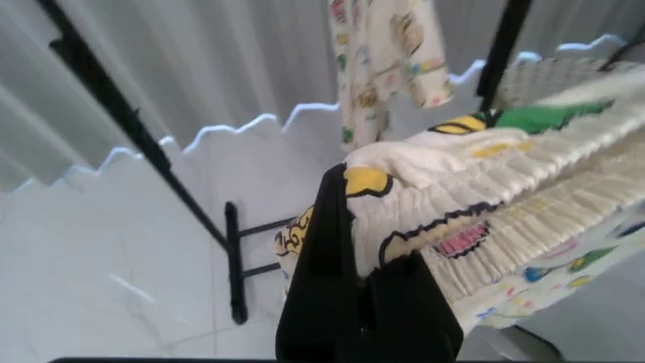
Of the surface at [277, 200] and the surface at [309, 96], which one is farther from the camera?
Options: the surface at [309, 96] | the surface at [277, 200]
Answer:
the surface at [309, 96]
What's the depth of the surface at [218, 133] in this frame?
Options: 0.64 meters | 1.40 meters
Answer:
1.40 meters
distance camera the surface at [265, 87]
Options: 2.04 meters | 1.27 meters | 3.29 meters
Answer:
1.27 meters
